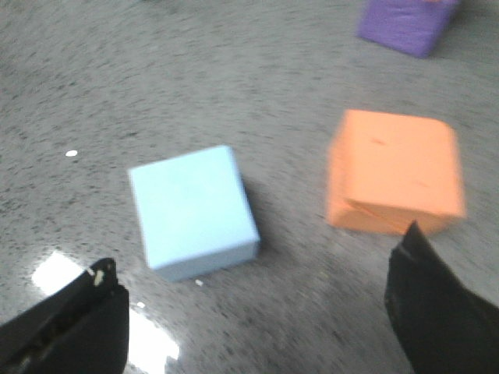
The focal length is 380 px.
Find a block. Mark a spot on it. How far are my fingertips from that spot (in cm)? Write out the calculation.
Where the fingertips would meet: pixel (256, 283), depth ≈ 11.7 cm
Block: pixel (198, 227), depth ≈ 20.6 cm
Forward = object depth - fingertip depth = 20.6 - 11.7 = 8.9 cm
Right of the fingertips ≈ -2.9 cm
Down from the fingertips ≈ -0.5 cm
Distance = √(forward² + right² + down²) = √(8.9² + (-2.9)² + (-0.5)²) = 9.4 cm
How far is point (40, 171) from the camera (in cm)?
27.6
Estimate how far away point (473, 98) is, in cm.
31.7
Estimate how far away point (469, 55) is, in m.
0.34
